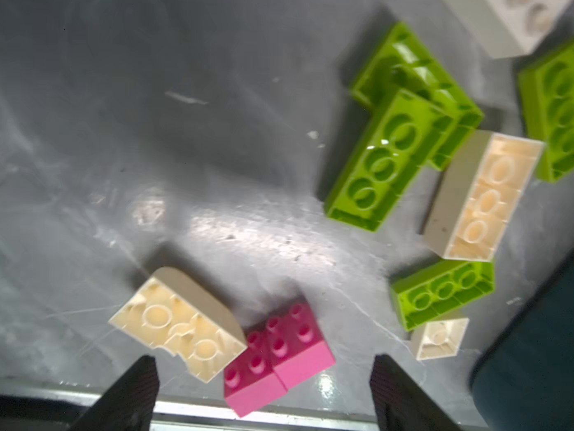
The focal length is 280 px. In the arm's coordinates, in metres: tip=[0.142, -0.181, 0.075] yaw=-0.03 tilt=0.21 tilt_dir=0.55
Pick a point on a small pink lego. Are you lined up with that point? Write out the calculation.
Small pink lego: pixel (301, 356)
Spot straight below the gripper: (245, 265)
Error right in the picture ≈ 0.026 m
Error up in the picture ≈ -0.037 m
Picture right, in the arm's axes = (cos(yaw), sin(yaw)) = (cos(-0.03), sin(-0.03)) = (1.000, -0.030)
Picture up, in the arm's axes = (-sin(yaw), cos(yaw)) = (0.030, 1.000)
Move = error right * picture right + error up * picture up = 0.026 * (1.000, -0.030) + (-0.037) * (0.030, 1.000) = (0.025, -0.038) m
Goal = tip + move = (0.142, -0.181) + (0.025, -0.038) = (0.167, -0.219) m
Length of the move = sqrt(0.025^2 + (-0.038)^2) = 0.045 m
Lined up (within 0.02 m)? 0.045 >= 0.02, so no
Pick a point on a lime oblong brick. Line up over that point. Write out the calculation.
Lime oblong brick: pixel (446, 286)
Spot straight below the gripper: (245, 265)
Error right in the picture ≈ 0.128 m
Error up in the picture ≈ -0.021 m
Picture right, in the arm's axes = (cos(yaw), sin(yaw)) = (cos(-0.03), sin(-0.03)) = (1.000, -0.030)
Picture up, in the arm's axes = (-sin(yaw), cos(yaw)) = (0.030, 1.000)
Move = error right * picture right + error up * picture up = 0.128 * (1.000, -0.030) + (-0.021) * (0.030, 1.000) = (0.127, -0.025) m
Goal = tip + move = (0.142, -0.181) + (0.127, -0.025) = (0.269, -0.206) m
Length of the move = sqrt(0.127^2 + (-0.025)^2) = 0.129 m
Lined up before moving (within 0.02 m)? 0.129 >= 0.02, so no
